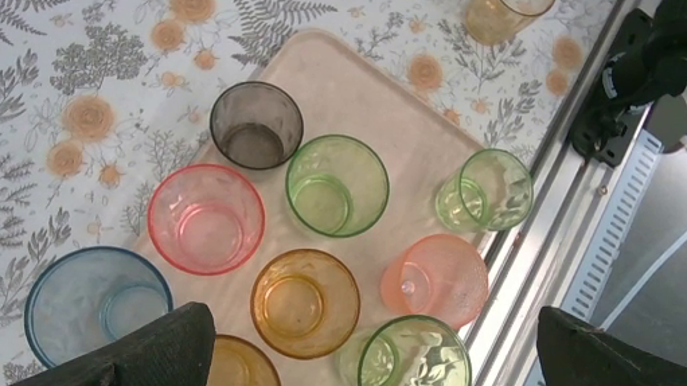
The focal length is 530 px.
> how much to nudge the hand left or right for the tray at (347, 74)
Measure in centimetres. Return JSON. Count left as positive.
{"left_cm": 2.7}
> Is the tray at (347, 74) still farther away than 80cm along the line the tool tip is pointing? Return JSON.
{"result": false}
